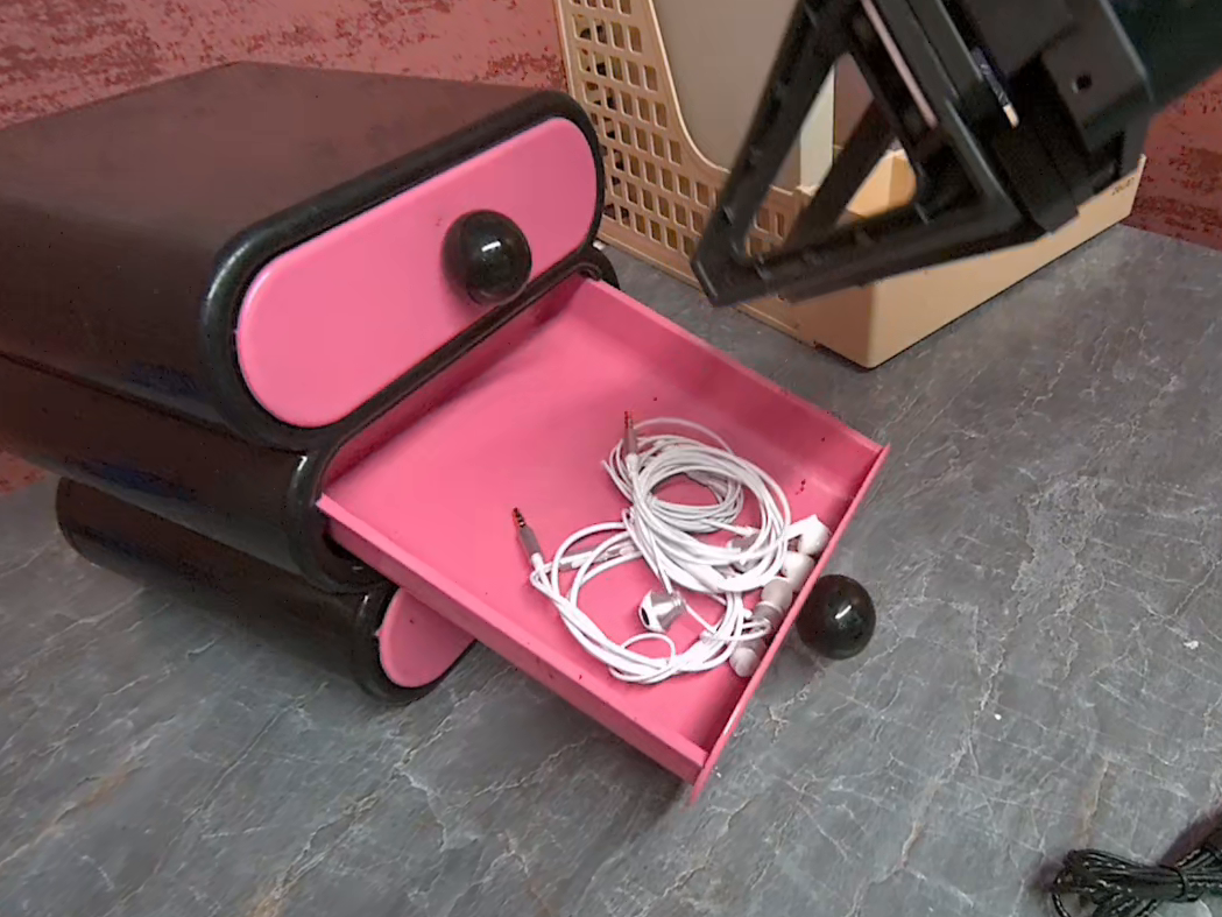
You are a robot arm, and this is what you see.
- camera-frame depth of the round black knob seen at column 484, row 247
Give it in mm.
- approximately 269 mm
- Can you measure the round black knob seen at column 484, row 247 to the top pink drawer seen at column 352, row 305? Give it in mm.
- approximately 47 mm
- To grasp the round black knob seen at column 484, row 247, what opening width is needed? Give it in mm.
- approximately 29 mm
